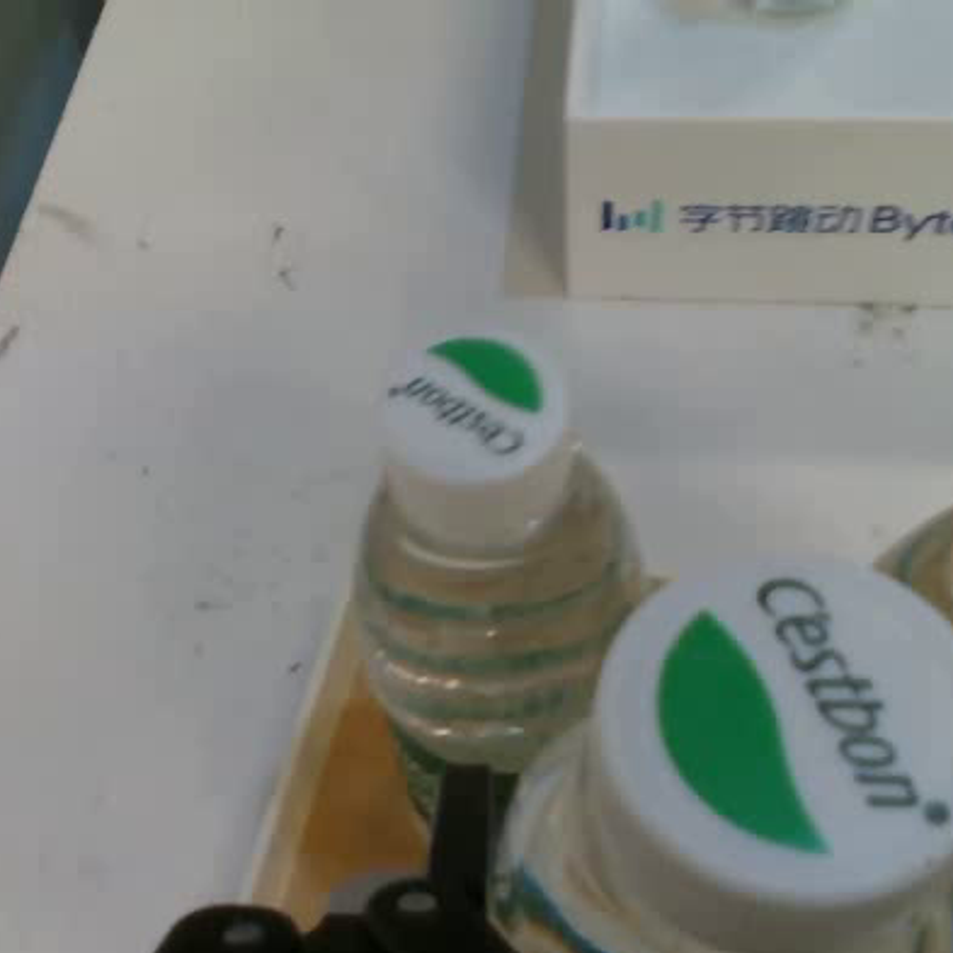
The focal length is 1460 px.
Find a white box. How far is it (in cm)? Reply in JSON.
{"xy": [883, 151], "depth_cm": 39.9}
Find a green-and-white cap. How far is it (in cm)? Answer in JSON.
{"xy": [481, 447], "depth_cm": 22.8}
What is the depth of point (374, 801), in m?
0.407
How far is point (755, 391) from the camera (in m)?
0.452
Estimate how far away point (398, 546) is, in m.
0.257
